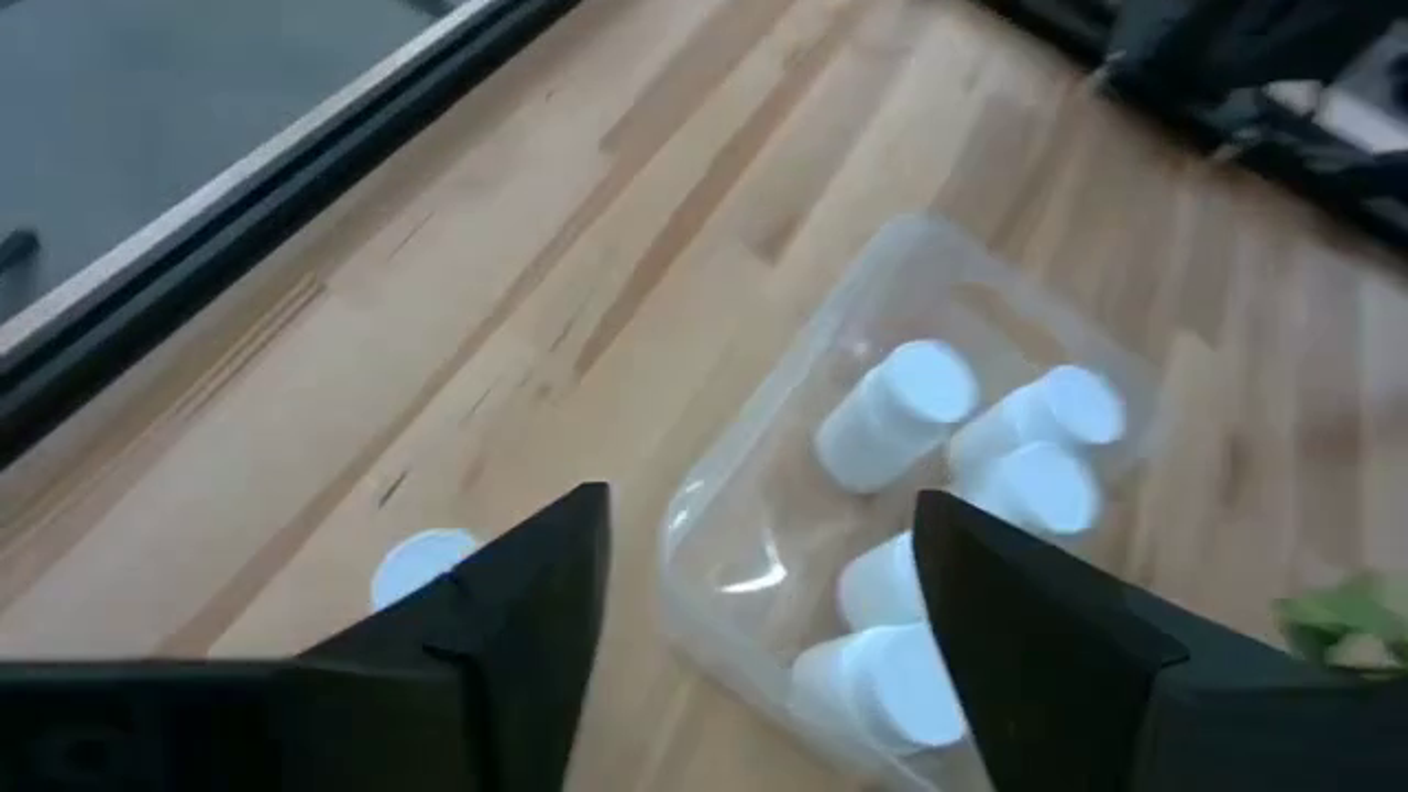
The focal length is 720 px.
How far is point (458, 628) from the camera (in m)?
0.06
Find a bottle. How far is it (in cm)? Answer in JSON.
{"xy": [896, 414], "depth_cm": 26.6}
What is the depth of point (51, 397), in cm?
24.9
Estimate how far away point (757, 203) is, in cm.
38.9
